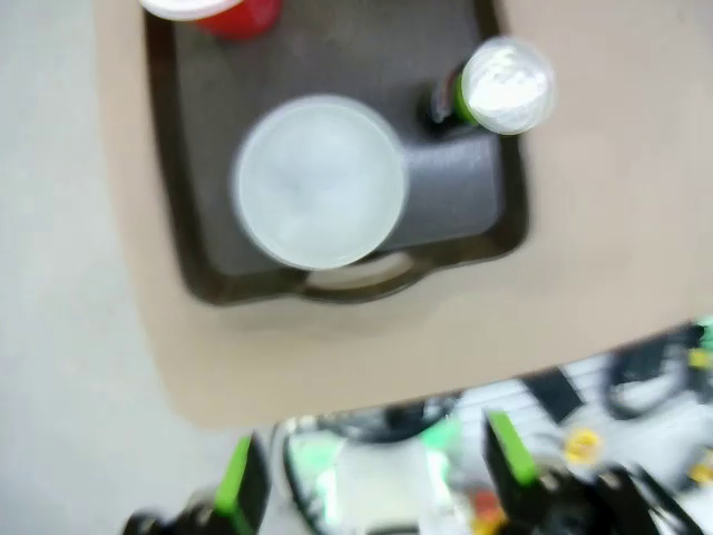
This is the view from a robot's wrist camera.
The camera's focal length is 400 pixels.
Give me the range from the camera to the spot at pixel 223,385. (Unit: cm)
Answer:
35.7 cm or so.
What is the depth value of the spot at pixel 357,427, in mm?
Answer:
The spot at pixel 357,427 sits about 505 mm away.
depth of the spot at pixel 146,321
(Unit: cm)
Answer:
Roughly 33.0 cm from the viewpoint.
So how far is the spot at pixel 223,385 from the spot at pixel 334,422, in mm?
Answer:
Somewhere around 188 mm.
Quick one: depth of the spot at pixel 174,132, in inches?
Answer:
Estimated at 11.5 in.
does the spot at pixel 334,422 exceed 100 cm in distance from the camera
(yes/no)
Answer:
No.
